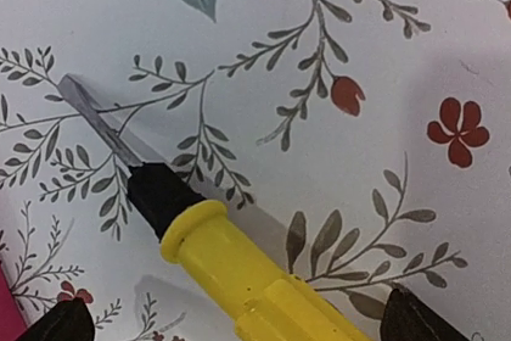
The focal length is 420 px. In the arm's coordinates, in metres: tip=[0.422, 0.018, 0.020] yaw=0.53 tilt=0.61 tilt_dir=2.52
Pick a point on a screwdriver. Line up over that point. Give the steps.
Screwdriver: pixel (276, 308)
Where the gripper would land: (234, 323)
Offset right in the picture ≈ 0.012 m
Offset up in the picture ≈ 0.009 m
Picture right, in the arm's axes = (cos(yaw), sin(yaw)) = (cos(0.53), sin(0.53)) = (0.863, 0.506)
Picture up, in the arm's axes = (-sin(yaw), cos(yaw)) = (-0.506, 0.863)
Move = offset right * picture right + offset up * picture up = 0.012 * (0.863, 0.506) + 0.009 * (-0.506, 0.863) = (0.006, 0.014) m
Target = tip + move = (0.422, 0.018) + (0.006, 0.014) = (0.428, 0.032) m
Distance to move = sqrt(0.006^2 + 0.014^2) = 0.015 m
Lined up to begin with (within 0.02 m)? 0.015 < 0.02, so yes
